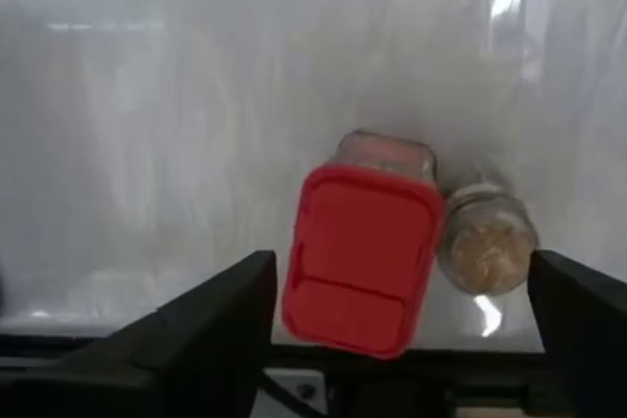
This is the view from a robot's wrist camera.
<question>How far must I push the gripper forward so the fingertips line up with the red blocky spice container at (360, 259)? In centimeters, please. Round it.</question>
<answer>3 cm</answer>
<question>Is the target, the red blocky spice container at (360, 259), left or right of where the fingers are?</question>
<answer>left</answer>
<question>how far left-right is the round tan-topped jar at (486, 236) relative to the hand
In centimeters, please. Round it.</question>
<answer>right 4 cm</answer>
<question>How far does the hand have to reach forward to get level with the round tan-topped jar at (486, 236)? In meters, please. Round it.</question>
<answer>0.07 m</answer>
